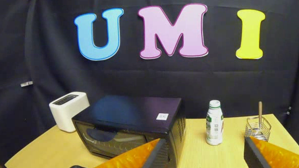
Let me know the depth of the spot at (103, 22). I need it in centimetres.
89 cm
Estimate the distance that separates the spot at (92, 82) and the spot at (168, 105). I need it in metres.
0.64 m
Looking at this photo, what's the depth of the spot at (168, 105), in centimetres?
53 cm
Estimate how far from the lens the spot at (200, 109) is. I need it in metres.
0.93 m
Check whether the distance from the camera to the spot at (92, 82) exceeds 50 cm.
yep
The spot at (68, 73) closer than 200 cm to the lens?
yep
